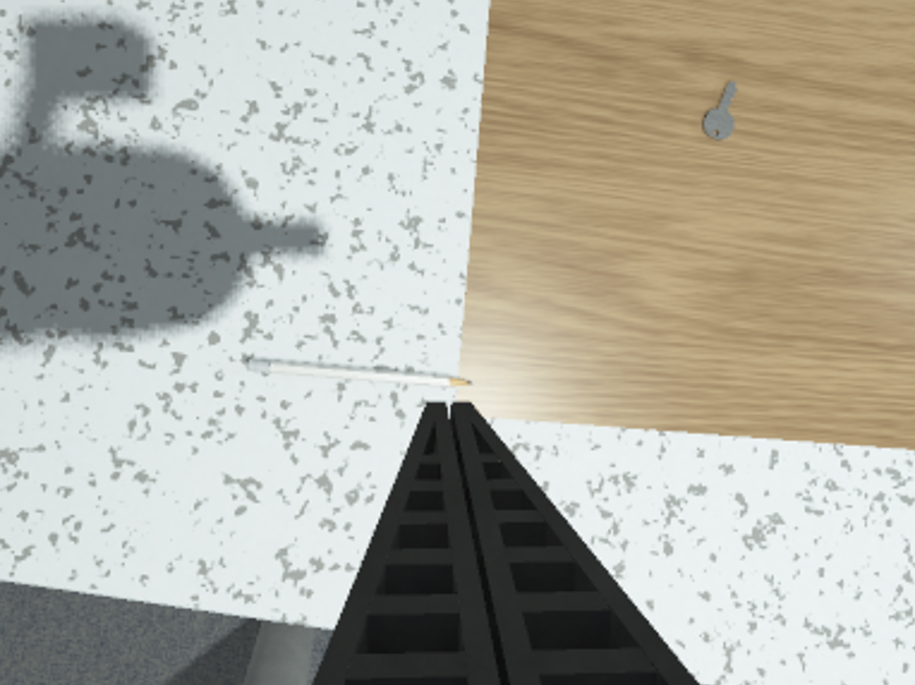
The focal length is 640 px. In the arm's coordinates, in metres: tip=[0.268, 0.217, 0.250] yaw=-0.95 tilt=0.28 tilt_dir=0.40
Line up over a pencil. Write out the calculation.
Pencil: at (353, 374)
Spot straight below the gripper: (388, 349)
Error right in the image ≈ -0.021 m
Error up in the image ≈ -0.014 m
Image right, in the arm's axes = (cos(yaw), sin(yaw)) = (cos(-0.95), sin(-0.95)) = (0.582, -0.813)
Image up, in the arm's axes = (-sin(yaw), cos(yaw)) = (0.813, 0.582)
Move = error right × image right + error up × image up = -0.021 × (0.582, -0.813) + (-0.014) × (0.813, 0.582) = (-0.024, 0.009) m
Goal = tip + move = (0.268, 0.217) + (-0.024, 0.009) = (0.244, 0.226) m
Distance to move = √((-0.024)² + 0.009²) = 0.026 m
Lined up to begin with (within 0.02 m)? 0.026 ≥ 0.02, so no
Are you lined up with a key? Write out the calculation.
Key: at (719, 116)
Spot straight below the gripper: (388, 349)
Error right in the image ≈ 0.215 m
Error up in the image ≈ 0.148 m
Image right, in the arm's axes = (cos(yaw), sin(yaw)) = (cos(-0.95), sin(-0.95)) = (0.582, -0.813)
Image up, in the arm's axes = (-sin(yaw), cos(yaw)) = (0.813, 0.582)
Move = error right × image right + error up × image up = 0.215 × (0.582, -0.813) + 0.148 × (0.813, 0.582) = (0.245, -0.089) m
Goal = tip + move = (0.268, 0.217) + (0.245, -0.089) = (0.513, 0.128) m
Distance to move = √(0.245² + (-0.089)²) = 0.261 m
Lined up (within 0.02 m)? 0.261 ≥ 0.02, so no
